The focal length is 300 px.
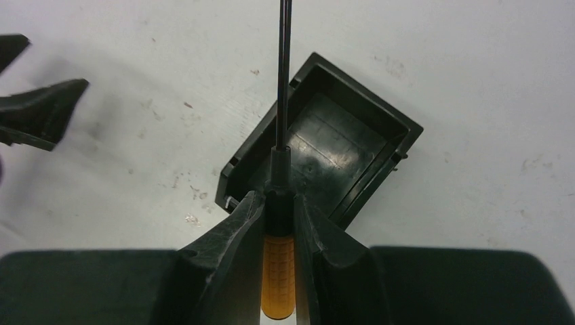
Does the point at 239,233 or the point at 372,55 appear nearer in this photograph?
the point at 239,233

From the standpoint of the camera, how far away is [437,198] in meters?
0.317

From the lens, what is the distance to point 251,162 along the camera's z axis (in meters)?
0.292

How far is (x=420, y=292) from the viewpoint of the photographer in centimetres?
3.1

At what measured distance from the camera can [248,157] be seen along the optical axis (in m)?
0.278

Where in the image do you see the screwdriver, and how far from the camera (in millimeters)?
(279, 274), 134 millimeters

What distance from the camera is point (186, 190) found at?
13.96 inches

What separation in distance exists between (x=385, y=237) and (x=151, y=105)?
0.319 m

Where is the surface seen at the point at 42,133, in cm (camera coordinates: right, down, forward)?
(-25.3, -3.0, 30.3)

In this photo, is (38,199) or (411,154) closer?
(411,154)

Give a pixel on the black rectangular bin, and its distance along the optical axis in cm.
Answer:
(335, 145), 32.9 cm

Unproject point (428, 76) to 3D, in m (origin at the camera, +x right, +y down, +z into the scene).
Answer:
(0.158, -0.095, 0.322)

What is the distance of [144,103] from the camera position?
0.366 meters

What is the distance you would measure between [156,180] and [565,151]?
1.487ft

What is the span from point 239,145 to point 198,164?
0.180 ft

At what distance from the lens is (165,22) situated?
366 millimetres

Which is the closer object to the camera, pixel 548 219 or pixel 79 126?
pixel 548 219

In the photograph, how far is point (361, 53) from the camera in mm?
333

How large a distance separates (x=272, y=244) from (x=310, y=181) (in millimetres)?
205
